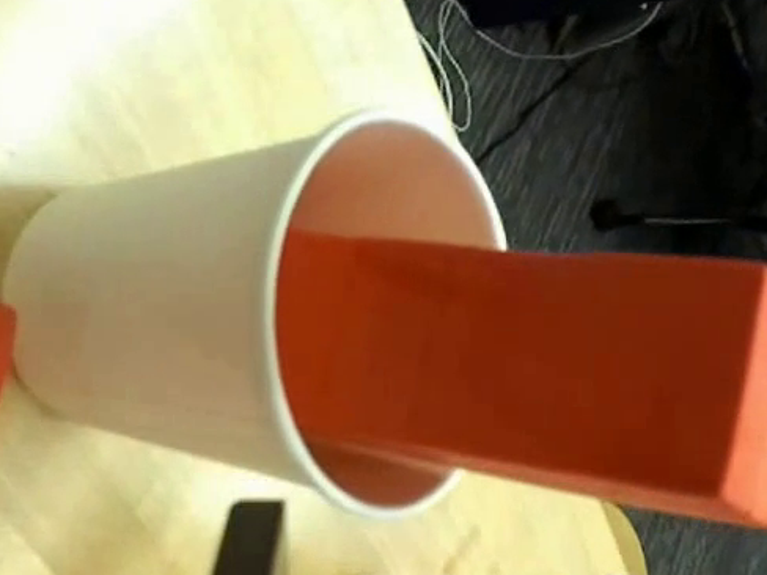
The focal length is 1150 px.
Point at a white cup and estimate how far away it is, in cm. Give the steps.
Location: (145, 264)
Opposite edges: (204, 456), (310, 137)
Size in the image = sqrt((310 - 204)^2 + (456 - 137)^2) = 336 px
Actual size ≈ 6.4 cm
Distance from the camera = focal length * actual size / size in the image = 1150 * 6.4 / 336 = 21.9 cm
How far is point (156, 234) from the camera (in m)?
0.221
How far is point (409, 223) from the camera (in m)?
0.252
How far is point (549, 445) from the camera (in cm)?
18.5
